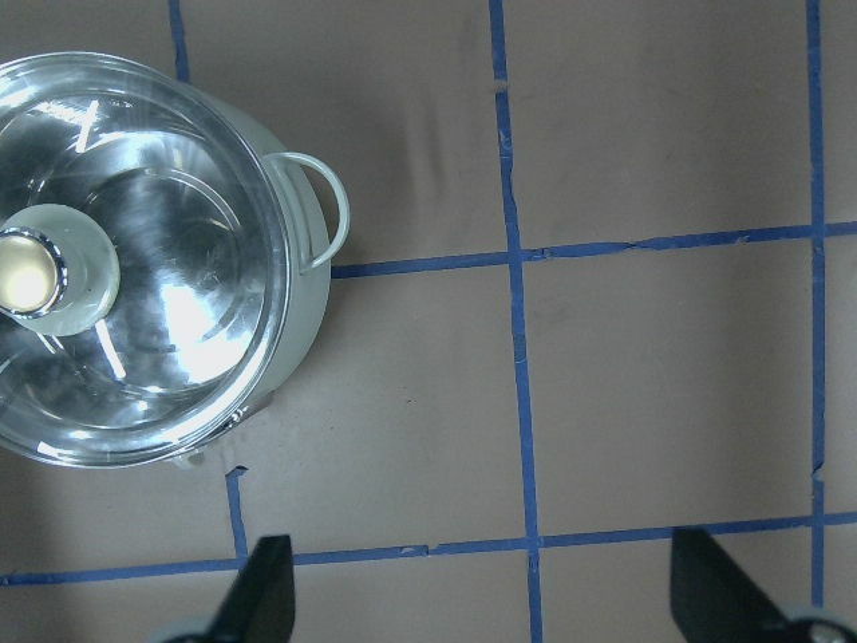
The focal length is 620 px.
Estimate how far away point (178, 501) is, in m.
0.522
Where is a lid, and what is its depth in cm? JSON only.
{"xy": [111, 141], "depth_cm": 43.1}
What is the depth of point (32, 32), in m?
0.477
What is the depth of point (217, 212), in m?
0.447
